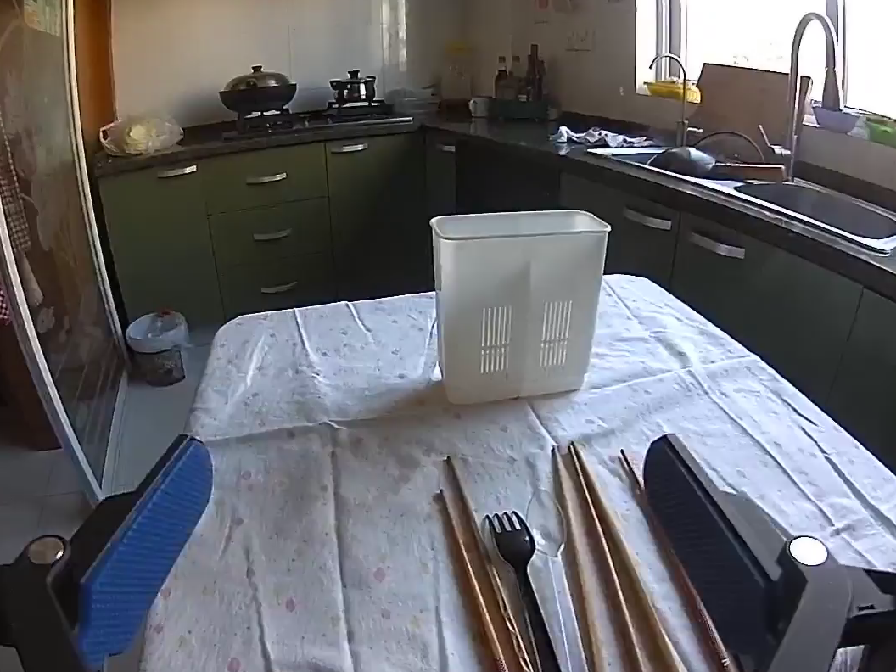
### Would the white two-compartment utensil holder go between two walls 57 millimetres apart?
no

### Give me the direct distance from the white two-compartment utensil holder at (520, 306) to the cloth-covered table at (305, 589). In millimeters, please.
272

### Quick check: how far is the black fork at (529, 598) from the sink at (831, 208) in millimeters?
1146

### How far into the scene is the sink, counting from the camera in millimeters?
920

